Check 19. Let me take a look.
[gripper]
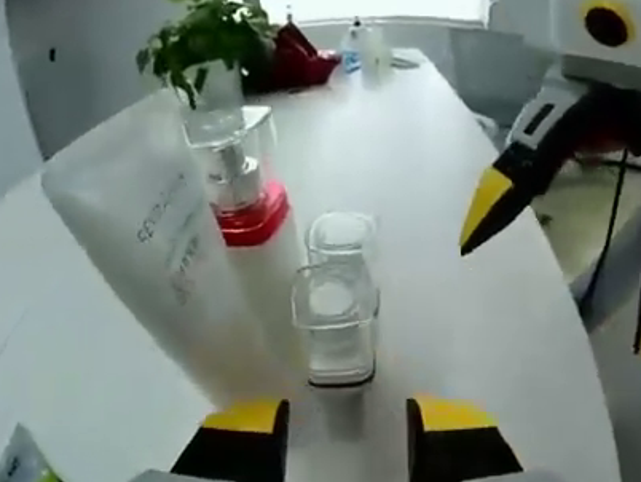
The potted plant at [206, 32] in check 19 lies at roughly 0.666 m from the camera.
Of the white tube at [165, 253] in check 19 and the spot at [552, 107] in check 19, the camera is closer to the white tube at [165, 253] in check 19.
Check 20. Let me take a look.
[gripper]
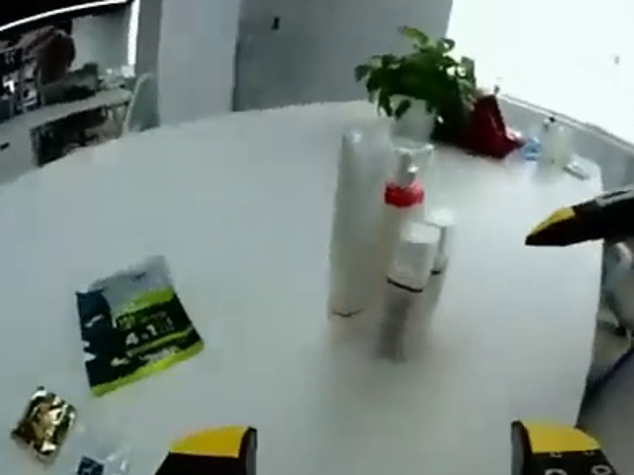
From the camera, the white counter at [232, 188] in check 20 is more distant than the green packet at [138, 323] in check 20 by 0.283 m.
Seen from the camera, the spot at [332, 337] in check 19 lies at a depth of 0.111 m.
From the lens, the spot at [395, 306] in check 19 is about 0.256 m away.
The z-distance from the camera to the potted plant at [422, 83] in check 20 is 0.867 m.
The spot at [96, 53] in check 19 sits 2.073 m from the camera.
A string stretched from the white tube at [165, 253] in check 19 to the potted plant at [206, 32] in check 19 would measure 0.800 m.
